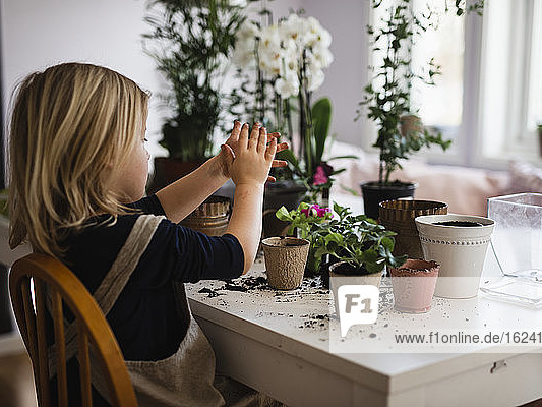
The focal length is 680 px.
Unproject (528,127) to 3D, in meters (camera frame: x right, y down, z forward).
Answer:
(1.38, -0.41, 3.66)

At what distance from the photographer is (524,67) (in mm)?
3640

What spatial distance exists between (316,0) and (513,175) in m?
2.32

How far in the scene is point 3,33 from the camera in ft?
10.9

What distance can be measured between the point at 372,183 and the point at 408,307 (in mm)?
598

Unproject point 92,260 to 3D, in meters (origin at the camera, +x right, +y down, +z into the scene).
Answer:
(-0.28, 0.09, 1.07)

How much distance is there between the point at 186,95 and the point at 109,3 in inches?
76.2

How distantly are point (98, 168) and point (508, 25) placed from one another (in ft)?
10.2

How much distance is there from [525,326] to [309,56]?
90 cm

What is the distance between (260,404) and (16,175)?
0.59 meters

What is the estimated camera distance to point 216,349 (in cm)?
119

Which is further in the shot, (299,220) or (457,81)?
(457,81)

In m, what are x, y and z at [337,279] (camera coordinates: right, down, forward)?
(0.10, 0.12, 1.07)

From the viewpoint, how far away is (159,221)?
106 centimetres

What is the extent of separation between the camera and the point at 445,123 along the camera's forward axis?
4.06 metres

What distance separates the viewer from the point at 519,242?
48.6 inches

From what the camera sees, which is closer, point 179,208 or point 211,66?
point 179,208

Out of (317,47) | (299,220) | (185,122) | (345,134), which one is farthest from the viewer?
(345,134)

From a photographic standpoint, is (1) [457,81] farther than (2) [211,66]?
Yes

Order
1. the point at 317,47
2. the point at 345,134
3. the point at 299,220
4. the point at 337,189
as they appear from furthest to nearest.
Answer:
1. the point at 345,134
2. the point at 337,189
3. the point at 317,47
4. the point at 299,220

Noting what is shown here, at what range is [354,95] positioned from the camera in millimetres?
4358

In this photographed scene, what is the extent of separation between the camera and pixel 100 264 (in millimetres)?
1070

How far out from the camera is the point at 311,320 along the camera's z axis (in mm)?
1066
